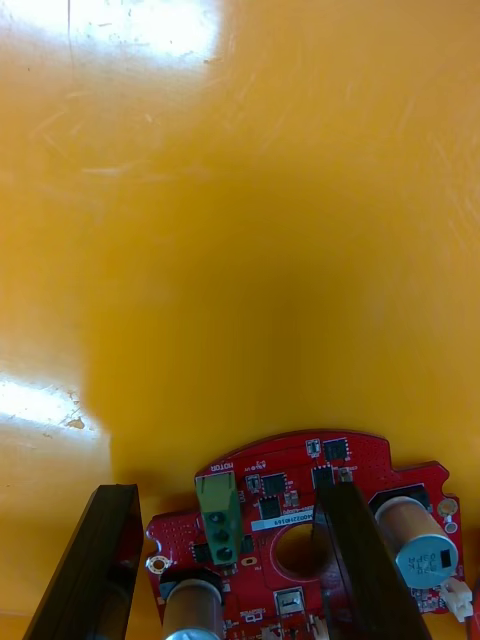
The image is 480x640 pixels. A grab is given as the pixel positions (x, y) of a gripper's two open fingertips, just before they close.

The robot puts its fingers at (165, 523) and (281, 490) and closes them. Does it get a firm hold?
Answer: Yes

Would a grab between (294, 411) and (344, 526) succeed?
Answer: No

